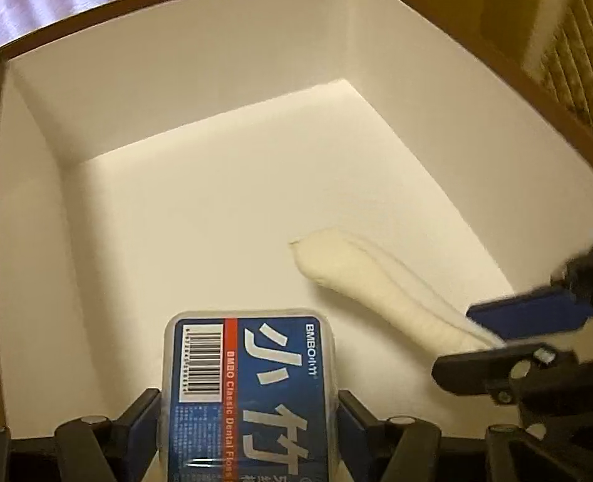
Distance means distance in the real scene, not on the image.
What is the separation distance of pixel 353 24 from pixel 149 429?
0.310 m

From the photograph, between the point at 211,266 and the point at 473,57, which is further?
the point at 211,266

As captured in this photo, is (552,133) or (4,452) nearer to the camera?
(4,452)

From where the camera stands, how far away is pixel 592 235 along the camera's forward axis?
0.184 metres

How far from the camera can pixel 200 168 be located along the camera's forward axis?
0.317 m

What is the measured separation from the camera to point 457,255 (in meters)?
0.273

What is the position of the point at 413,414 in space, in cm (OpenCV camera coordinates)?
(5.9, 8.3, 21.4)

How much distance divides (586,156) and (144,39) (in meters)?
0.261

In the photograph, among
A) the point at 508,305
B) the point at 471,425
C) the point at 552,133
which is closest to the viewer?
the point at 508,305

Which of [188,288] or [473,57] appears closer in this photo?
[473,57]

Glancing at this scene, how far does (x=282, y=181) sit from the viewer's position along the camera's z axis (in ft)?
1.014

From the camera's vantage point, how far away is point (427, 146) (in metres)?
0.302

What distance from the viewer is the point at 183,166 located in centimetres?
31.9

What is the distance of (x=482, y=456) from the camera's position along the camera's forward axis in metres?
0.087

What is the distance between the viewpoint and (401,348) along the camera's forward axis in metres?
0.236

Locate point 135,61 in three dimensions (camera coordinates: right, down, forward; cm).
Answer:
(-10.4, -12.2, 28.3)

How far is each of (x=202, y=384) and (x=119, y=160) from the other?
0.238 metres

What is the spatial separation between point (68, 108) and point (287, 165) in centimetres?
15.7

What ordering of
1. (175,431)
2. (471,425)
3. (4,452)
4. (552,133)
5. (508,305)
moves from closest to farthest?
(4,452) → (175,431) → (508,305) → (552,133) → (471,425)

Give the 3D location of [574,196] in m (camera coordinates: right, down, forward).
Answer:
(0.129, -0.023, 0.188)

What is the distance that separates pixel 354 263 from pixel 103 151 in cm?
22.5

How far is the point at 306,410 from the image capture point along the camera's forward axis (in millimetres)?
133

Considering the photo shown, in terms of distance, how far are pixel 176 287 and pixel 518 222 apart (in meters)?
0.198
